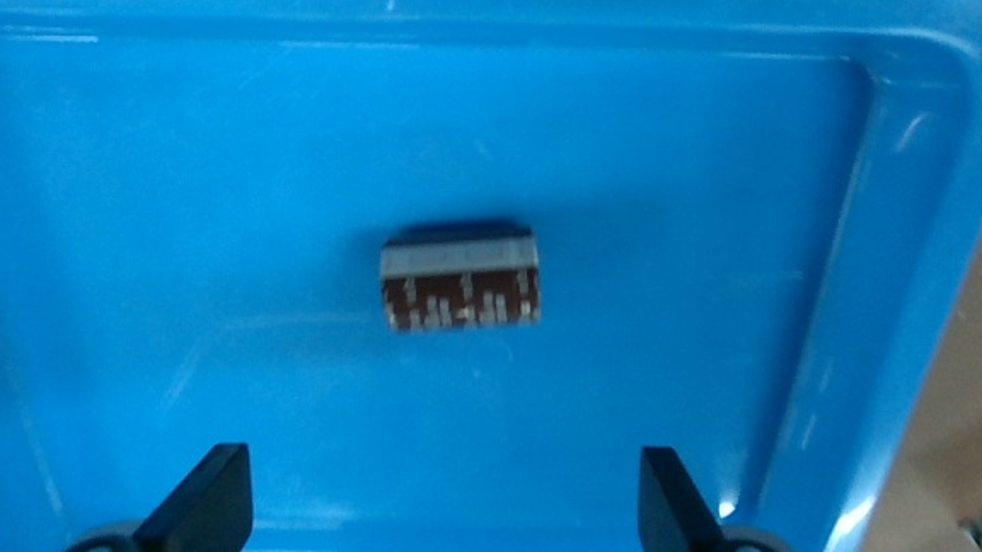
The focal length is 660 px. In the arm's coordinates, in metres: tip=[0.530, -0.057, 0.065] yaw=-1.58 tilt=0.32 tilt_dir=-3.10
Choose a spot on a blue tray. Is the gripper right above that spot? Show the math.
Blue tray: pixel (750, 162)
Going straight down, the gripper lands at: (452, 327)
Offset right in the image ≈ 0.096 m
Offset up in the image ≈ 0.059 m
Image right, in the arm's axes = (cos(yaw), sin(yaw)) = (cos(-1.58), sin(-1.58)) = (-0.009, -1.000)
Image up, in the arm's axes = (-sin(yaw), cos(yaw)) = (1.000, -0.009)
Move = offset right · image right + offset up · image up = 0.096 · (-0.009, -1.000) + 0.059 · (1.000, -0.009) = (0.058, -0.097) m
Goal = tip + move = (0.530, -0.057) + (0.058, -0.097) = (0.588, -0.154) m
Distance to move = √(0.058² + (-0.097)²) = 0.113 m
Lined up (within 0.02 m)? 0.113 ≥ 0.02, so no
